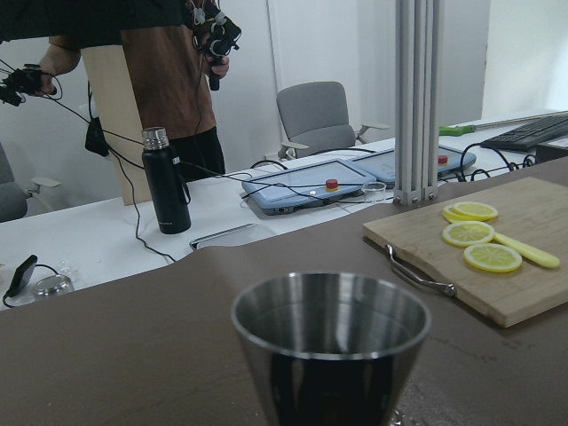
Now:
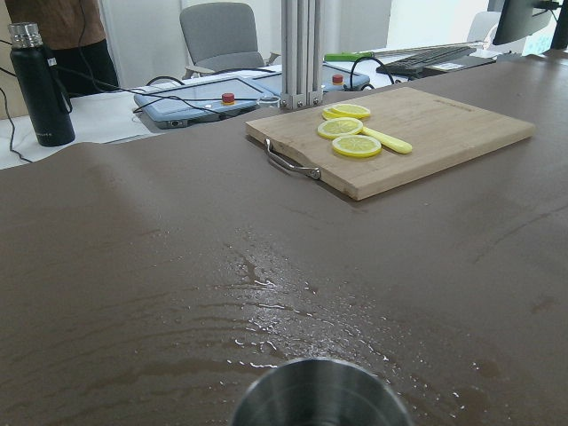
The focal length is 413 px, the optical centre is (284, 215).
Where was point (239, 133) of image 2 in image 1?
[355, 234]
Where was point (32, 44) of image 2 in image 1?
[160, 146]
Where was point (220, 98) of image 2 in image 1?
[324, 184]
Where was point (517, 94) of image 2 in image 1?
out of view
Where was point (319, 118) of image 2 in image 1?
[440, 219]
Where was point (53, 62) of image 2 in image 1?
[177, 160]
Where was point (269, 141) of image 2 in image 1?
[391, 248]
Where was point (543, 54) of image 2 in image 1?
out of view
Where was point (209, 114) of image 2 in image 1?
[314, 201]
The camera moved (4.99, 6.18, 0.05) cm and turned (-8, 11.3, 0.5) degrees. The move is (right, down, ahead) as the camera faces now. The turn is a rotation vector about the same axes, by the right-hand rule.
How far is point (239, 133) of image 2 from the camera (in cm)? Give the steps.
Same point in image 1: (355, 234)
Lens distortion: small
Corrected for the turn = (355, 234) rotated by (8, -11.3, -0.5) degrees = (273, 176)
Shift in y = 176 - 133 = 43 px
Pixels from centre = 176 - 215 = -39 px
Depth = (focal length · move down - pixels from centre · move ahead) / shift = (413 · 6.18 - (-39) · 0.05) / 43 = (2552.34 - (-1.95)) / 43 = 2554.29 / 43 = 59.4 cm
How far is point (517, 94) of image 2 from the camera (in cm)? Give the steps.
Same point in image 1: out of view, so can't triangulate
Depth by eye ≈ 75.1 cm
